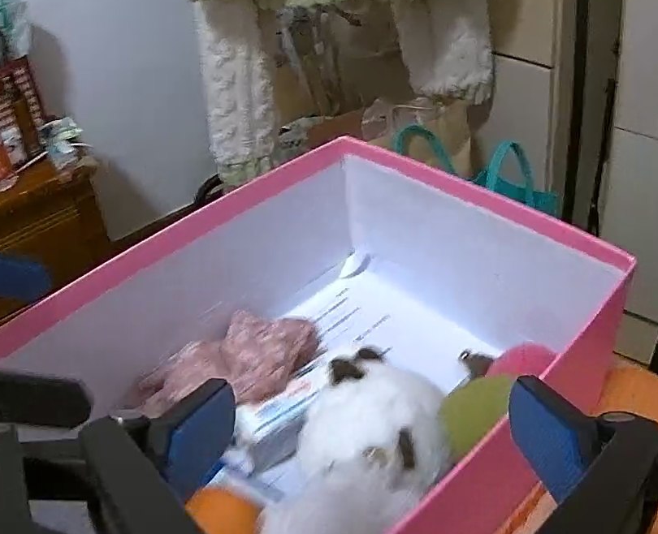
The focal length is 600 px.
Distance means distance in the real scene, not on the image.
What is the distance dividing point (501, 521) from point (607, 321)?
0.111 meters

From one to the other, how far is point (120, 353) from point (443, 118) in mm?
939

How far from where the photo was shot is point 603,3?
3.116ft

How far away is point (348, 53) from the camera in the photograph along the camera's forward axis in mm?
1401

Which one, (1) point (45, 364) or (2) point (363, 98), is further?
(2) point (363, 98)

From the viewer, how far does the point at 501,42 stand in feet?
3.750

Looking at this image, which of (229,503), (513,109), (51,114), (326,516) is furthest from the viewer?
(51,114)

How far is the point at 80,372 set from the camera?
31.5 centimetres

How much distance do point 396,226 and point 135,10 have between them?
123.3cm

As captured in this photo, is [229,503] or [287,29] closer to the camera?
[229,503]

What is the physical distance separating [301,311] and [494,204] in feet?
0.537

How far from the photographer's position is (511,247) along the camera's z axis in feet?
1.056

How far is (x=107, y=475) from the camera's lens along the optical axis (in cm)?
7.6

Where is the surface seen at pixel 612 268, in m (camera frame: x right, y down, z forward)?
(0.138, 0.001, 0.273)

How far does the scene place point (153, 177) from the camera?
1.570 metres

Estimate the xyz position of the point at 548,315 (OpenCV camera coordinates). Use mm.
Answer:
(122, 27, 322)

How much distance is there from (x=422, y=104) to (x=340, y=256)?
752 mm

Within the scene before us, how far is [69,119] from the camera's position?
4.029 ft

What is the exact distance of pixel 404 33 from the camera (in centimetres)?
113.0

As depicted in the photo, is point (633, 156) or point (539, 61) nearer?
point (633, 156)

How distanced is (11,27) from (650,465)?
1344 mm

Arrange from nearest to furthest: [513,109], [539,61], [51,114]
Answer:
[539,61]
[513,109]
[51,114]

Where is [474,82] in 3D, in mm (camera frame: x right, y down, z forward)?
(294, -378, 1175)
